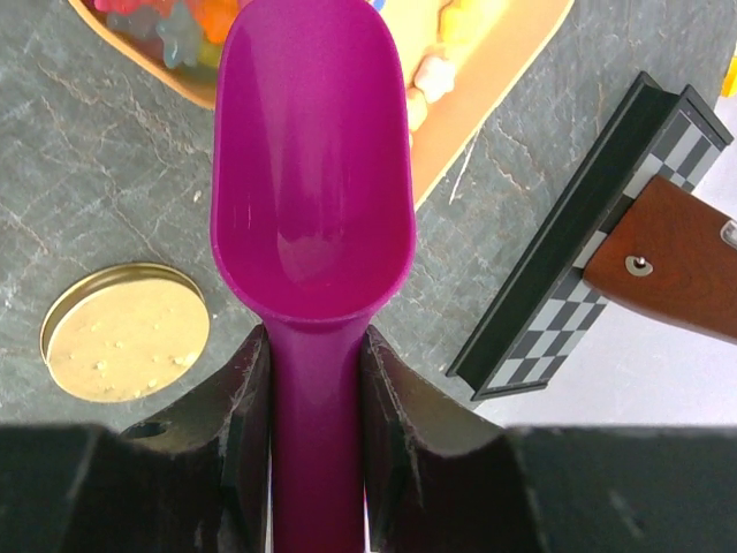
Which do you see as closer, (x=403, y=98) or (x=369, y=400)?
(x=369, y=400)

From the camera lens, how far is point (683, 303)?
41.9 cm

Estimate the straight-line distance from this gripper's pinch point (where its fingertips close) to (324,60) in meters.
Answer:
0.09

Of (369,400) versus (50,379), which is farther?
(50,379)

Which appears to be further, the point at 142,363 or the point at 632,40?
the point at 632,40

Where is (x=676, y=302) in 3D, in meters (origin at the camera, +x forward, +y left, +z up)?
(0.422, -0.246, -0.021)

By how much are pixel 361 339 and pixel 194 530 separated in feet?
0.26

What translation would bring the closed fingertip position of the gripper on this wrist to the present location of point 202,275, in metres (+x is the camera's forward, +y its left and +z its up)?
(0.116, 0.076, 0.018)

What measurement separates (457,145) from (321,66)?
0.398 ft

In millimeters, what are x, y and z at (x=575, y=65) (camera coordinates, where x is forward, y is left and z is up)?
(355, -141, 146)

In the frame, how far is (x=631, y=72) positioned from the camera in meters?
0.40

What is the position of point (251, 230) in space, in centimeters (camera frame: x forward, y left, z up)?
(14.5, 3.5, 1.3)

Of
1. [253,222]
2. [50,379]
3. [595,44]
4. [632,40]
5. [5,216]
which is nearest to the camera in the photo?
[253,222]

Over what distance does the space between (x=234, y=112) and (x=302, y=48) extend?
0.03m

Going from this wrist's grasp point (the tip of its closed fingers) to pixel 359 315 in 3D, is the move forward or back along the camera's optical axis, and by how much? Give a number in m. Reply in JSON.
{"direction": "back", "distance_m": 0.020}

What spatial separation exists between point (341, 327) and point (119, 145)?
14.0 cm

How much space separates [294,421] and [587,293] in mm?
451

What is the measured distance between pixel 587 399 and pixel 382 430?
2.029 feet

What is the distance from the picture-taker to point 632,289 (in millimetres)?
443

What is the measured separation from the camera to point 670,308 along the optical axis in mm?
426

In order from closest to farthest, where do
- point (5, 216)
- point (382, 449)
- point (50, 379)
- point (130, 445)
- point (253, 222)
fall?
1. point (130, 445)
2. point (382, 449)
3. point (253, 222)
4. point (5, 216)
5. point (50, 379)

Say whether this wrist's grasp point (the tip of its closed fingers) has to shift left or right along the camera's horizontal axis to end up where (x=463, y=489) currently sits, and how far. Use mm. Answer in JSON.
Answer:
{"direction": "right", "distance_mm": 24}

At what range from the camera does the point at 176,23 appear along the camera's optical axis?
0.16 meters

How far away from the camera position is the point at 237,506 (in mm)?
69

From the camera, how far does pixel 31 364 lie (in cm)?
23.1

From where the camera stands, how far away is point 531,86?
340 millimetres

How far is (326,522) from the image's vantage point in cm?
11.6
